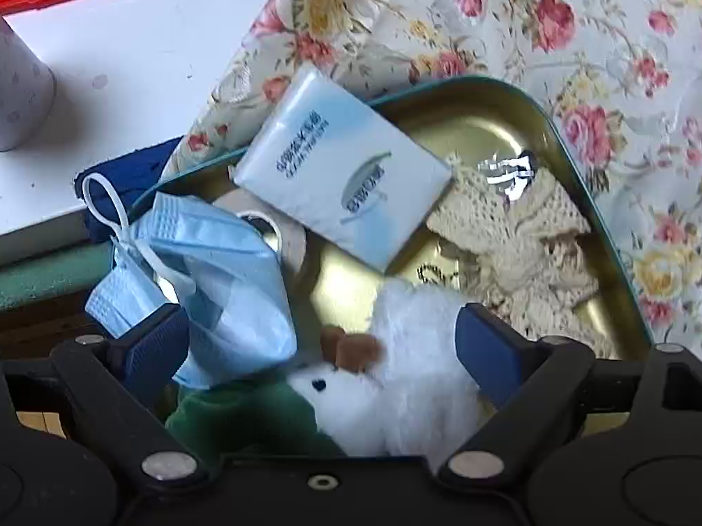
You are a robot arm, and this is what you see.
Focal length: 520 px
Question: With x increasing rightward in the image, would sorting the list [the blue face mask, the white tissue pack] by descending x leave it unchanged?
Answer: No.

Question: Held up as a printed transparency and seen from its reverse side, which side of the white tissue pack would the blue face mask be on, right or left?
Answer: Right.

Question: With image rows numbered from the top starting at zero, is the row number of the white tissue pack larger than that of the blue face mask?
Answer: No.

